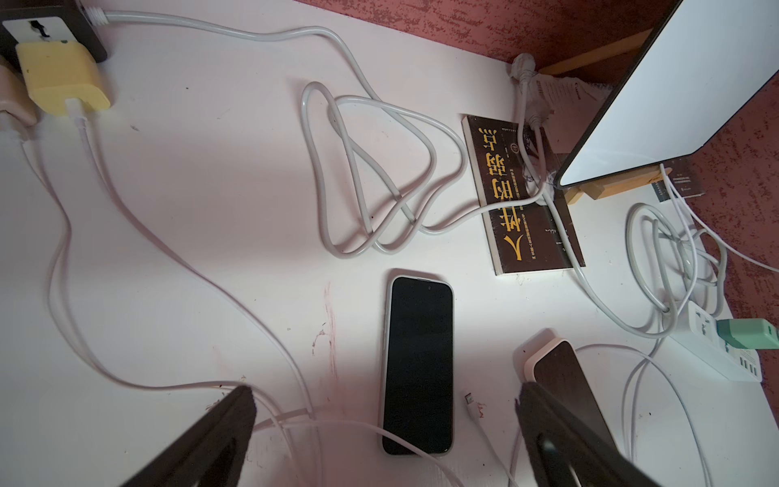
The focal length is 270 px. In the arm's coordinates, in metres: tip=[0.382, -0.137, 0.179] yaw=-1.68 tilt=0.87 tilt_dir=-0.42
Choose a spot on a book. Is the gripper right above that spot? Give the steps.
Book: at (526, 246)
Spot straight below the gripper: (322, 365)
Gap right in the picture ≈ 0.241 m
Gap up in the picture ≈ 0.125 m
Picture right, in the arm's axes = (cos(yaw), sin(yaw)) = (cos(-1.68), sin(-1.68)) = (-0.109, -0.994)
Picture up, in the arm's axes = (-sin(yaw), cos(yaw)) = (0.994, -0.109)
Move = gap right × picture right + gap up × picture up = 0.241 × (-0.109, -0.994) + 0.125 × (0.994, -0.109) = (0.098, -0.253) m
New position = tip + move = (0.382, -0.137) + (0.098, -0.253) = (0.480, -0.390) m
Length of the move = √(0.098² + (-0.253)²) = 0.271 m
Lined up (within 0.02 m)? 0.271 ≥ 0.02, so no
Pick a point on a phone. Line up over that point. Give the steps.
Phone: at (418, 393)
Spot straight below the gripper: (322, 365)
Gap right in the picture ≈ 0.087 m
Gap up in the picture ≈ -0.024 m
Picture right, in the arm's axes = (cos(yaw), sin(yaw)) = (cos(-1.68), sin(-1.68)) = (-0.109, -0.994)
Picture up, in the arm's axes = (-sin(yaw), cos(yaw)) = (0.994, -0.109)
Move = gap right × picture right + gap up × picture up = 0.087 × (-0.109, -0.994) + (-0.024) × (0.994, -0.109) = (-0.033, -0.084) m
New position = tip + move = (0.382, -0.137) + (-0.033, -0.084) = (0.349, -0.221) m
Length of the move = √((-0.033)² + (-0.084)²) = 0.090 m
Lined up already (within 0.02 m)? 0.090 ≥ 0.02, so no
